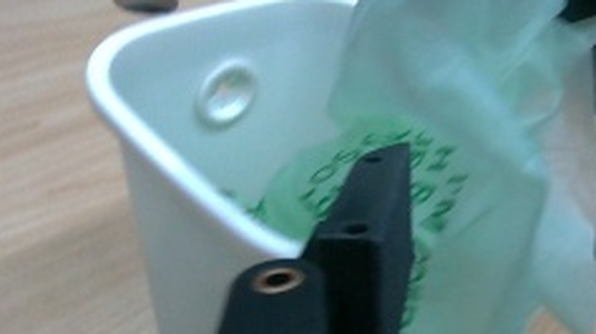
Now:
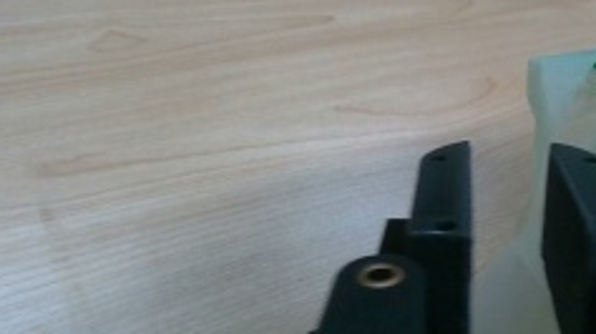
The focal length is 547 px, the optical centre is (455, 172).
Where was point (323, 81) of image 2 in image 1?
[33, 174]
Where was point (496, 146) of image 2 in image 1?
hidden
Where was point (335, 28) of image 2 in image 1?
[42, 130]
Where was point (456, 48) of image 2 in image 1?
hidden
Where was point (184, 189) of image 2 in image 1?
out of view
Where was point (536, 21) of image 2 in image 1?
hidden
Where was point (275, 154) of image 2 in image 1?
out of view
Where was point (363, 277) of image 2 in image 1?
on the gripper
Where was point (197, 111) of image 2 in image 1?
out of view
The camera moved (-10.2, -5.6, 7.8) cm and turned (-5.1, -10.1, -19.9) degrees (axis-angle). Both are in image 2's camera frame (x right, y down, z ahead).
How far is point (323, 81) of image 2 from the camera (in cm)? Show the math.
In image 1: (33, 174)
Lens distortion: small
With the camera's turn undone = (33, 174) rotated by (5.1, 10.1, 19.9) degrees = (193, 13)
Shift in x = 193 - 323 = -130 px
Pixels from centre = 193 - 455 = -262 px
Depth = (focal length * move right - pixels from centre * move ahead) / shift = (547 * (-10.2) - (-262) * 7.8) / (-130) = (-5579.4 - (-2043.6)) / (-130) = -3535.8 / (-130) = 27.2 cm
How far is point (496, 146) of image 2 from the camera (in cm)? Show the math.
In image 1: hidden, so can't triangulate
Depth ≈ 28.6 cm
